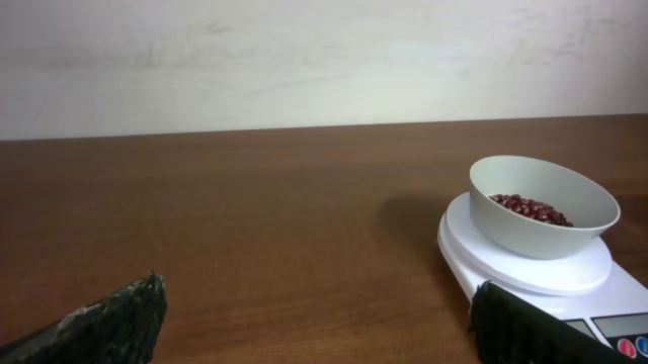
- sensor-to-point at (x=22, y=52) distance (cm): 47.9
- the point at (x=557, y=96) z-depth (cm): 68.4
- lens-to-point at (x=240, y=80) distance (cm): 55.6
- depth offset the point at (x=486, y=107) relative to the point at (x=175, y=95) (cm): 11.9
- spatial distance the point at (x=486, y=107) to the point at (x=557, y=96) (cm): 16.2
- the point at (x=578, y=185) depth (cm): 31.7
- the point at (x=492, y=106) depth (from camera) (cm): 66.9
